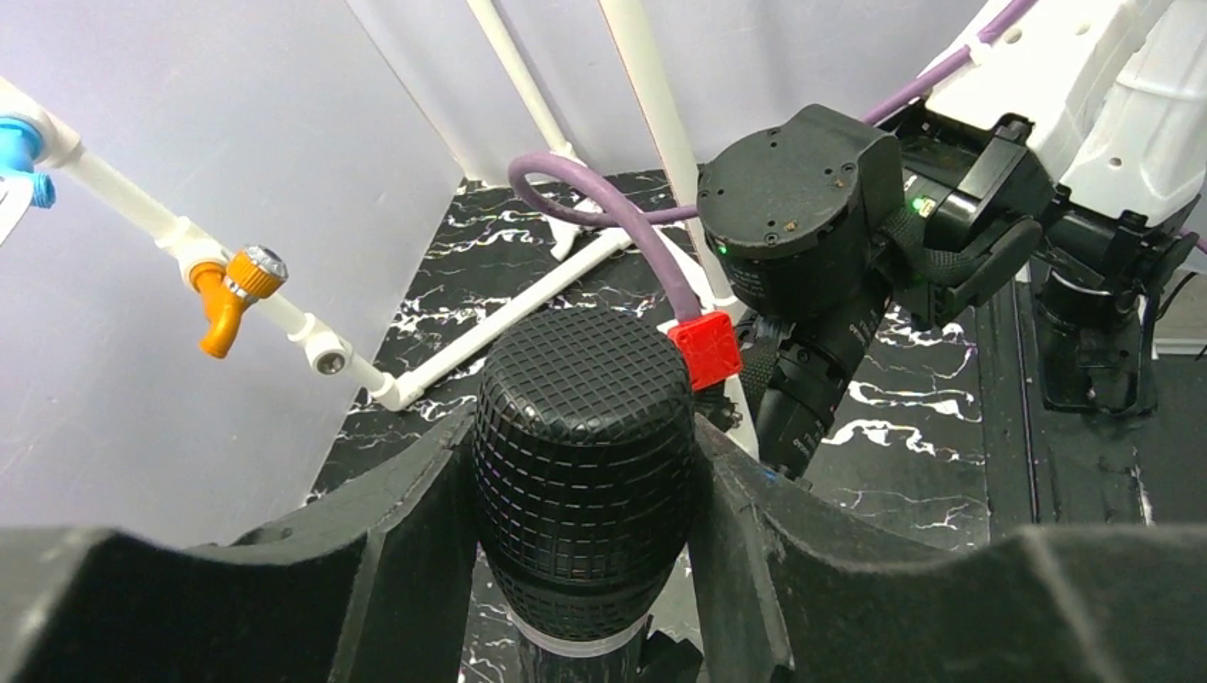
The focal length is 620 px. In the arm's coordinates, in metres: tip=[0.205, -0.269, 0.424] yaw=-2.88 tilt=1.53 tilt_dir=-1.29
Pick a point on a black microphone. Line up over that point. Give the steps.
Black microphone: pixel (584, 434)
Going straight down, the gripper lands at: (582, 420)
Gap right in the image ~ 0.014 m
Gap up in the image ~ -0.024 m
Image right, in the arm's axes = (cos(yaw), sin(yaw)) = (cos(-2.88), sin(-2.88)) = (-0.966, -0.259)
Image up, in the arm's axes = (-sin(yaw), cos(yaw)) = (0.259, -0.966)
Move = gap right * image right + gap up * image up = 0.014 * (-0.966, -0.259) + (-0.024) * (0.259, -0.966) = (-0.020, 0.020) m
Goal = tip + move = (0.205, -0.269) + (-0.020, 0.020) = (0.185, -0.249) m
Distance to move = sqrt((-0.020)**2 + 0.020**2) = 0.028 m
Lined up to begin with (within 0.02 m)? 0.028 >= 0.02, so no
